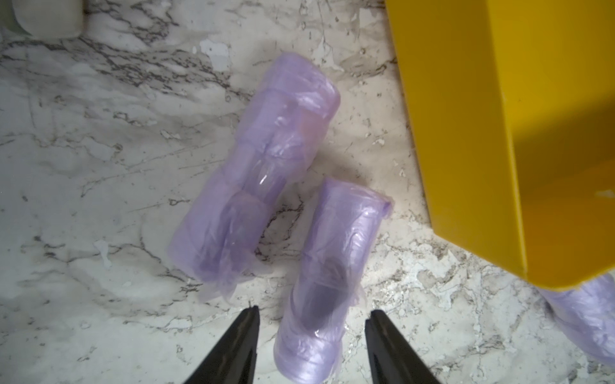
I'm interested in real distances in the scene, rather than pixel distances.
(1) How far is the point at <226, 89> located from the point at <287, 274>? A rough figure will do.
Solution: Approximately 109 mm.
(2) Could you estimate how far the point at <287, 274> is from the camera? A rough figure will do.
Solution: Its depth is about 137 mm.
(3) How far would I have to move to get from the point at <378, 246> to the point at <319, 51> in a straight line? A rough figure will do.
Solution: roughly 117 mm
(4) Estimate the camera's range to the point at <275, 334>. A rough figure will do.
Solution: It's roughly 140 mm from the lens.
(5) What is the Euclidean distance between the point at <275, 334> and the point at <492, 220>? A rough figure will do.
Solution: Somewhere around 134 mm.
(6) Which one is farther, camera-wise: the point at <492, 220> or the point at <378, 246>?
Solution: That would be the point at <378, 246>.
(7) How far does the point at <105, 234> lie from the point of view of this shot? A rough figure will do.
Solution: Roughly 123 mm from the viewpoint.
